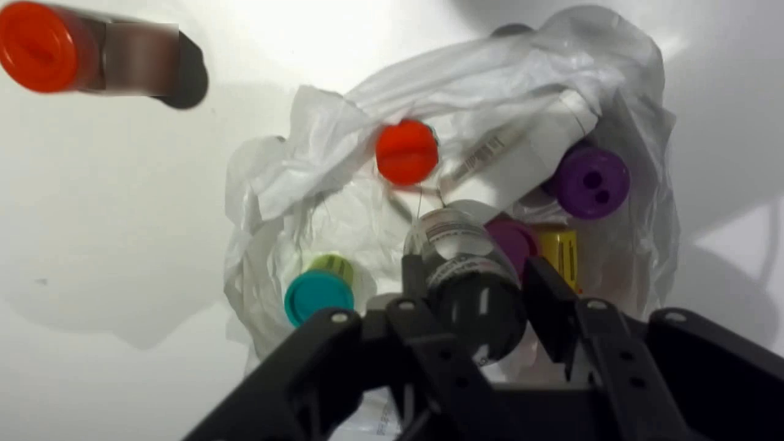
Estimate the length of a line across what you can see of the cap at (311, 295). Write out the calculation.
Actual size ≈ 4.9 cm
Opposite edges: (284, 304), (347, 284)
Apparent size = √((347 − 284)² + (304 − 284)²) = 66 px
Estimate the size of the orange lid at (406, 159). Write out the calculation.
Actual size ≈ 4.4 cm
Opposite edges: (406, 120), (406, 185)
Apparent size = 185 − 120 = 65 px
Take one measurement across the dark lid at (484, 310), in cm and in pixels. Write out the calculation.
Actual size ≈ 3.4 cm
Opposite edges: (454, 277), (516, 346)
Apparent size = √((516 − 454)² + (346 − 277)²) = 93 px
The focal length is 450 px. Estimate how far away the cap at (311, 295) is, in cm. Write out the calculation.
Distance from the camera = focal length × actual size ÷ apparent size = 450 × 4.9 ÷ 66 = 33.4 cm
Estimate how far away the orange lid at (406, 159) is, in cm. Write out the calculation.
Distance from the camera = focal length × actual size ÷ apparent size = 450 × 4.4 ÷ 65 = 30.5 cm
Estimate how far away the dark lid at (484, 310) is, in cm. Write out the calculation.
Distance from the camera = focal length × actual size ÷ apparent size = 450 × 3.4 ÷ 93 = 16.5 cm
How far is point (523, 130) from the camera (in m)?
0.29
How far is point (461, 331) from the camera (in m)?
0.15
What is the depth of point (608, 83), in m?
0.26
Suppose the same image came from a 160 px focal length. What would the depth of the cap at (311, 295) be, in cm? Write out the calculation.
Distance from the camera = focal length × actual size ÷ apparent size = 160 × 4.9 ÷ 66 = 11.9 cm
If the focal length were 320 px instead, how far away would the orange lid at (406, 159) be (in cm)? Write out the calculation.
Distance from the camera = focal length × actual size ÷ apparent size = 320 × 4.4 ÷ 65 = 21.7 cm
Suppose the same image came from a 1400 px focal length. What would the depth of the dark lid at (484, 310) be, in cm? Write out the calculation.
Distance from the camera = focal length × actual size ÷ apparent size = 1400 × 3.4 ÷ 93 = 51.2 cm
